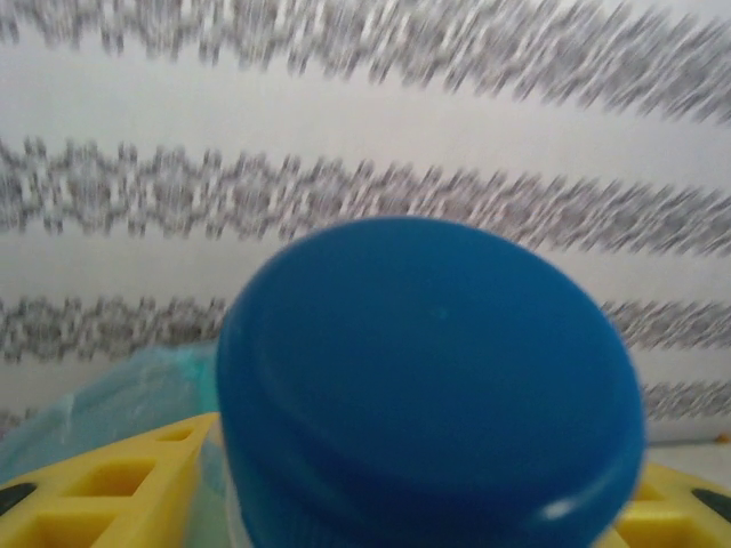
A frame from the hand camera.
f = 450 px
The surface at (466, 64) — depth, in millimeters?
338 mm
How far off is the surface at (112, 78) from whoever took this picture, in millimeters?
300 mm
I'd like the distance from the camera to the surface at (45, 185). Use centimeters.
32.8 cm
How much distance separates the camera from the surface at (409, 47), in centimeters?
32.4 cm
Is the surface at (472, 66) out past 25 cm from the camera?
Yes
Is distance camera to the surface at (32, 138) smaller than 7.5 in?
No
